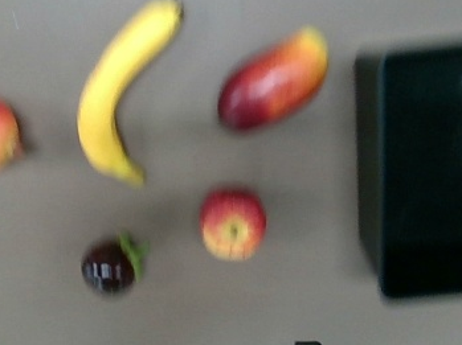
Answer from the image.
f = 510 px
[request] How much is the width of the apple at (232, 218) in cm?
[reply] approx. 6.6 centimetres
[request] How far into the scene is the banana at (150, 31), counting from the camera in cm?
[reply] approx. 48.2 centimetres
